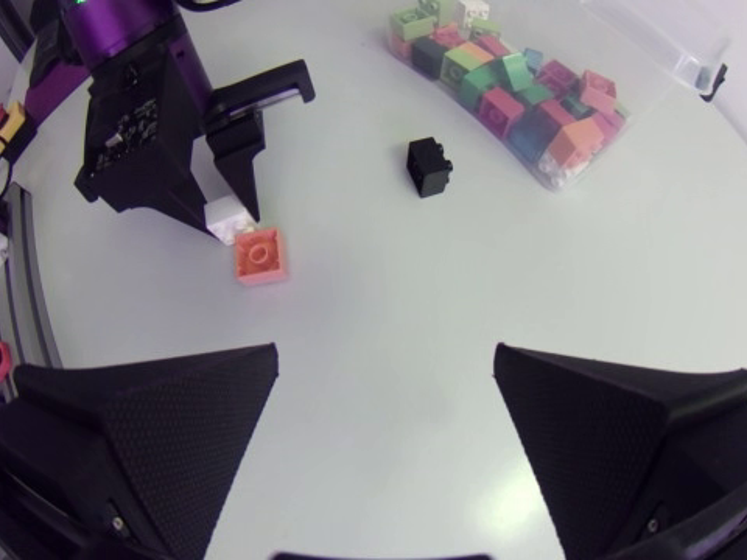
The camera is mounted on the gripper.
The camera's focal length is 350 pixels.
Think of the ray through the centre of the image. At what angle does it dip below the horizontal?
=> 73°
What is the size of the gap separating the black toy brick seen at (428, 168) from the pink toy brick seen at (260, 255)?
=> 0.10 metres
